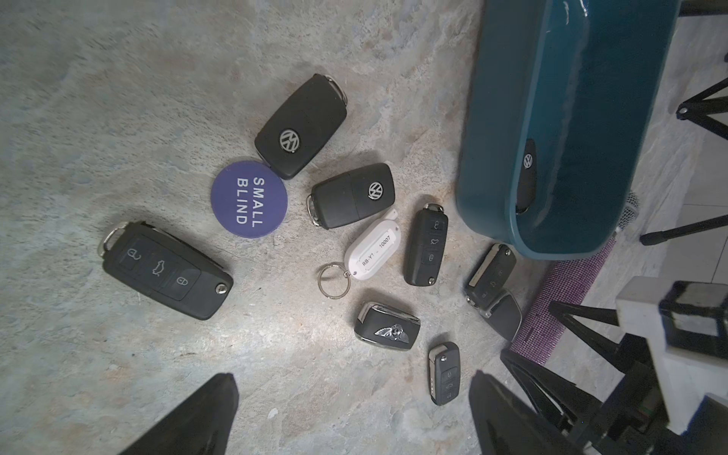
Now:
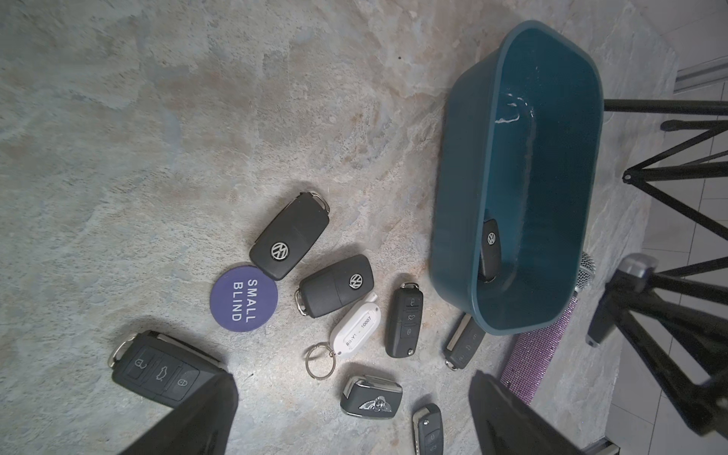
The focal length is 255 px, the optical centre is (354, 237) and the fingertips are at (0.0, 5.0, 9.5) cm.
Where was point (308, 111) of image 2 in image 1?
out of view
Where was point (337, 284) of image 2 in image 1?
[354, 191]
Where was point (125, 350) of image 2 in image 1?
[116, 239]
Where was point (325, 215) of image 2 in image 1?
[342, 105]
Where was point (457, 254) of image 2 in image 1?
[493, 164]
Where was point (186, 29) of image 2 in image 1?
out of view
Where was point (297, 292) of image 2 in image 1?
[309, 200]
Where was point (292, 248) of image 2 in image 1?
[304, 140]
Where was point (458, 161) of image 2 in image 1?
[501, 53]
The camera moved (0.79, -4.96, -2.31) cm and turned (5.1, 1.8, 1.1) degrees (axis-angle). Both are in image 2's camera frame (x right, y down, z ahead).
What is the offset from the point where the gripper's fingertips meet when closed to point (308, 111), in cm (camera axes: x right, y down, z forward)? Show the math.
In image 1: out of view, so can't triangulate
Depth by eye ≈ 19.7 cm
Right of the camera ≈ -3.6 cm
Down from the camera ≈ -9.2 cm
From the fingertips = (right, down, depth) − fingertips = (-3.6, -9.2, 19.7) − (0.0, 5.0, 9.5) = (-3.6, -14.2, 10.2) cm
Between the fingers? no
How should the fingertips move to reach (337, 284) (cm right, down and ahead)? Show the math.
In image 1: (354, 191)
Lens distortion: small, but non-square pixels can throw off triangulation
Depth by eye ≈ 20.6 cm
Right of the camera ≈ -1.4 cm
Down from the camera ≈ 3.5 cm
From the fingertips = (right, down, depth) − fingertips = (-1.4, 3.5, 20.6) − (0.0, 5.0, 9.5) = (-1.4, -1.5, 11.1) cm
Between the fingers? no
